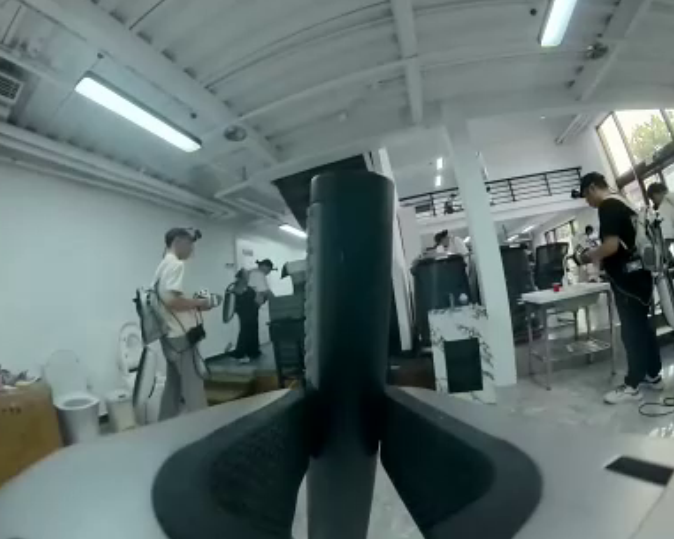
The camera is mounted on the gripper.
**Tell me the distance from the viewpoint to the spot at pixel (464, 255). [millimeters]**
around 3384 millimeters

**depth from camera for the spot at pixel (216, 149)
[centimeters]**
around 343.7 centimeters

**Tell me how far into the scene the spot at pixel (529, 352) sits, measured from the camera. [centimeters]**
around 267.3 centimeters

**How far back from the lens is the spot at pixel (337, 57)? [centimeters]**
around 226.7 centimeters

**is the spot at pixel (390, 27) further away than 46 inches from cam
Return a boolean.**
true

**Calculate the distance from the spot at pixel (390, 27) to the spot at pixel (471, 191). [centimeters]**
around 203.6 centimeters

